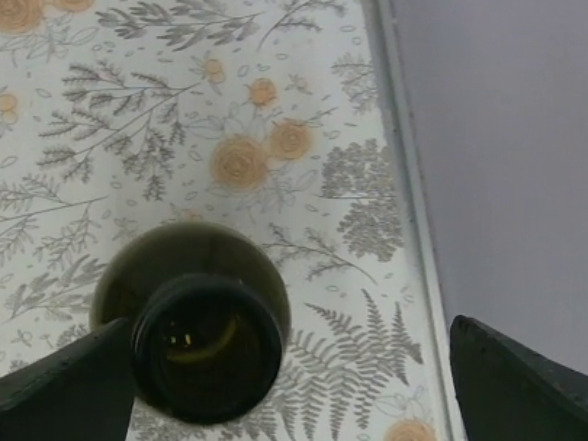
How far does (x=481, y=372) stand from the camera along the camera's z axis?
0.123 metres

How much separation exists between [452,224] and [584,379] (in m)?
0.326

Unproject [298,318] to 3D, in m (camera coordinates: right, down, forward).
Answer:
(0.003, 0.070, 0.401)

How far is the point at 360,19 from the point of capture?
0.438m

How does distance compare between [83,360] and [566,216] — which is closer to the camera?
[83,360]

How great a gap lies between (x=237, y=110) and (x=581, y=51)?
221 mm

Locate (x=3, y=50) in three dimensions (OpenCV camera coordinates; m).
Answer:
(-0.191, -0.112, 0.382)

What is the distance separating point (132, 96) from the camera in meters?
0.396

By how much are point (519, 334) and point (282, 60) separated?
0.822 feet

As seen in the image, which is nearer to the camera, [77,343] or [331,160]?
[77,343]

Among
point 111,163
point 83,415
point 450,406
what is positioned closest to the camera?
point 83,415

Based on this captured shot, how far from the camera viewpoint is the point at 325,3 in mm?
433

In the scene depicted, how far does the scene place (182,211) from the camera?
39.3 centimetres

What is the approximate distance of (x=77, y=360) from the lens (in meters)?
0.110

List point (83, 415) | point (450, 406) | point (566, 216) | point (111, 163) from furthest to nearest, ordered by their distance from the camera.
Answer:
point (450, 406)
point (111, 163)
point (566, 216)
point (83, 415)

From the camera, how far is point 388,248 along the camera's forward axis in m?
0.421

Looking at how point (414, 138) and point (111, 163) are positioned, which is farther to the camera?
point (414, 138)

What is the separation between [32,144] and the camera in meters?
0.378

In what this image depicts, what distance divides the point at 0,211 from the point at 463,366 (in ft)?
1.088

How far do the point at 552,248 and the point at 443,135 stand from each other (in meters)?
0.129

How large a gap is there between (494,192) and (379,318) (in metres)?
0.121

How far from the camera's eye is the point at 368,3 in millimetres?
441

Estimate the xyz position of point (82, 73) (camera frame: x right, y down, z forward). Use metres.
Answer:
(-0.143, -0.099, 0.390)
